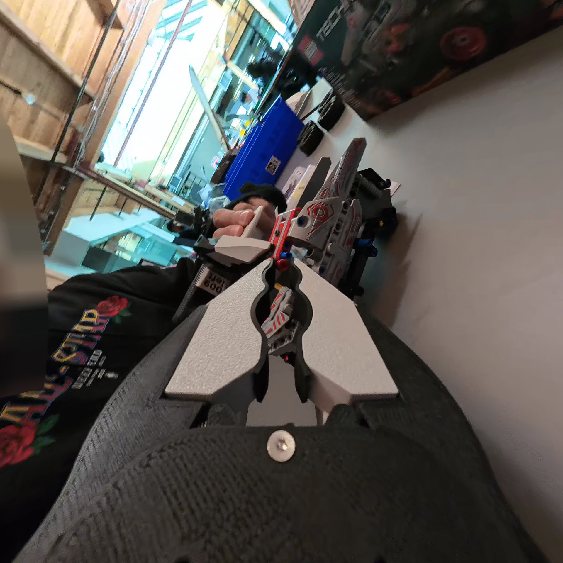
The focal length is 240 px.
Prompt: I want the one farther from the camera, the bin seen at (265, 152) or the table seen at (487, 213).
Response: The bin

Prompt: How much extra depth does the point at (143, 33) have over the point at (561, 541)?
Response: Approx. 406 cm

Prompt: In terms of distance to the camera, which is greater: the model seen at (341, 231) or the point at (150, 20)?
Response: The point at (150, 20)

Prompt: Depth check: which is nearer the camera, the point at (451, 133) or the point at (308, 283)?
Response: The point at (308, 283)

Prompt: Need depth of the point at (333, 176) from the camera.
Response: Approx. 17 cm

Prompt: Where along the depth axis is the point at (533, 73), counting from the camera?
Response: Approx. 16 cm

